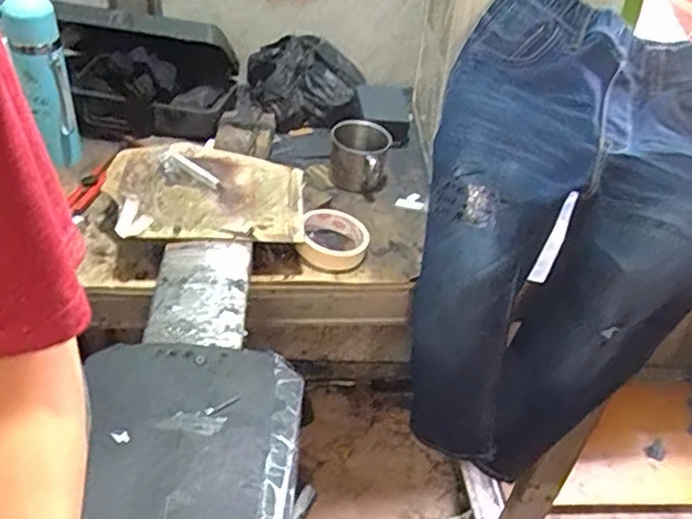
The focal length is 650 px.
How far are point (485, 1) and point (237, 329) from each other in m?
0.47

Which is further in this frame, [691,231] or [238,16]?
[238,16]

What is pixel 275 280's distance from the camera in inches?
30.97

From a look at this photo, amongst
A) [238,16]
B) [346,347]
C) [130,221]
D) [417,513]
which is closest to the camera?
[130,221]

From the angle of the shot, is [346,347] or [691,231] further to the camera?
[346,347]

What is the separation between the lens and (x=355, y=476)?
1534 mm

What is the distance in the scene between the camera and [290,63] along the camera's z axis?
103.0 cm

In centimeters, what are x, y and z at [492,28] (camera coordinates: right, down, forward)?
(16.7, -26.4, 74.2)

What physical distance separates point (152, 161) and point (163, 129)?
147 millimetres

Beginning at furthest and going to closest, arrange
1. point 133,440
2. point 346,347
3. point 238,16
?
point 346,347 → point 238,16 → point 133,440

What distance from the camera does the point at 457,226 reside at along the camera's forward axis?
29.50 inches

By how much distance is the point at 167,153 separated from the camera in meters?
0.84

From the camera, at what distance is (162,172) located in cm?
82.6

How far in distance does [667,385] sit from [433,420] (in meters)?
1.07

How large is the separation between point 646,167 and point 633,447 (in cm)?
120.4

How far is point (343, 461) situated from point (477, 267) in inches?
37.69

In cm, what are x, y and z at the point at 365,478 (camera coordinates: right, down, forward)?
(4.5, 51.0, 153.7)

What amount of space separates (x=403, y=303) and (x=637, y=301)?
27.4cm

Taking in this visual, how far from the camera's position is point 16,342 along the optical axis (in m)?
0.34

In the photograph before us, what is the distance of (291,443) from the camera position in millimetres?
560

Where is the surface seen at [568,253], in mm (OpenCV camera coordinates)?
(256, -8, 758)

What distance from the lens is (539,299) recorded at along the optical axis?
0.83 metres

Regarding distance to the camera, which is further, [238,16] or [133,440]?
[238,16]
